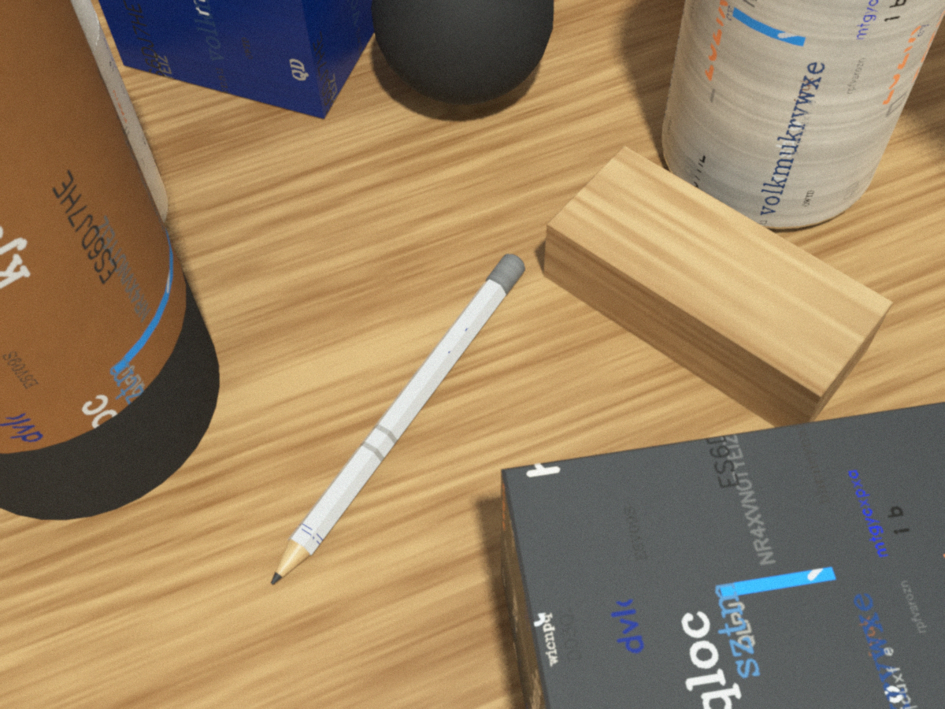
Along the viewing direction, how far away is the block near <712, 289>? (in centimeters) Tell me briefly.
The depth is 29.6 cm.
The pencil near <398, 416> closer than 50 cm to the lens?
yes
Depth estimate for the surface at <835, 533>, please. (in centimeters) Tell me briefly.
Depth: 22.1 cm.
